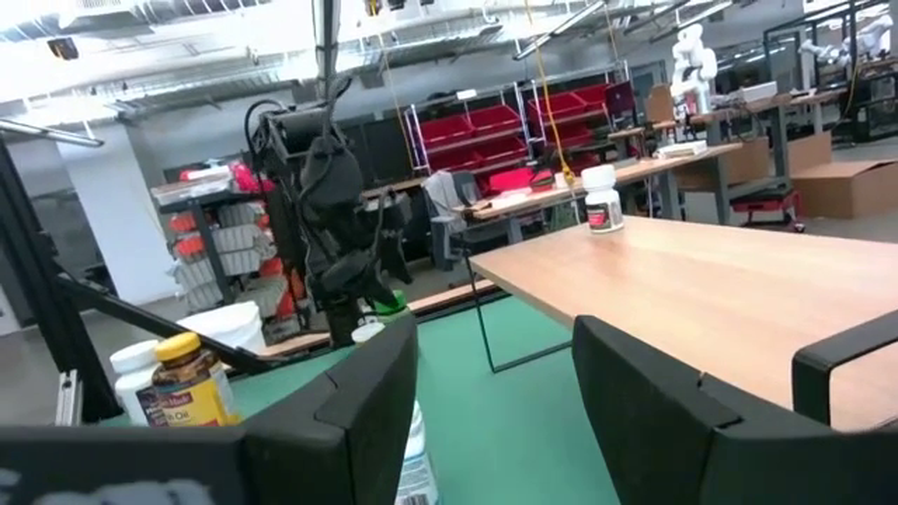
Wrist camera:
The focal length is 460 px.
[request] Estimate the camera's range to the white bottle near (x=604, y=198). Give it in centimeters.
[reply] 46.3 cm.
[request] lateral delta fingertips to the white bottle near (x=604, y=198)
Give it in centimeters.
[reply] I'd say 14.5 cm to the right.
